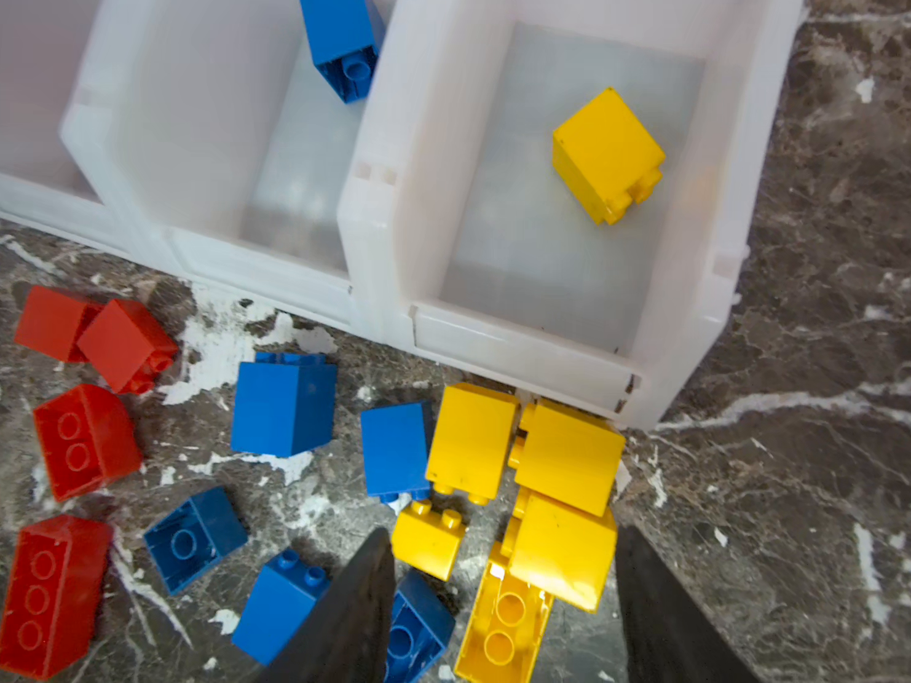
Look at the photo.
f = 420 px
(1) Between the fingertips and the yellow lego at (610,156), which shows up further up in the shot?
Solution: The yellow lego at (610,156) is further up in the shot.
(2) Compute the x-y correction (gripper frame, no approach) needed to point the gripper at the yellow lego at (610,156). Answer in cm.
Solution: It's 5 centimeters to the right and 6 centimeters up.
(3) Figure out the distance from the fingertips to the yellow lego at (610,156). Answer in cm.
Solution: 15 centimeters, roughly.
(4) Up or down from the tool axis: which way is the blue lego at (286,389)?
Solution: In the gripper's frame, pointing straight at the blue lego at (286,389) requires the gripper to move down.
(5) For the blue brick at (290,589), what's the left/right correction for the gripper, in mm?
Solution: About 100 millimeters to the left, I think.
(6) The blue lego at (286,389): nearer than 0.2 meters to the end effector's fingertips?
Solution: yes
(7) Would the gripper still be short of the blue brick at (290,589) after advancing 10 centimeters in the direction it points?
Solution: no
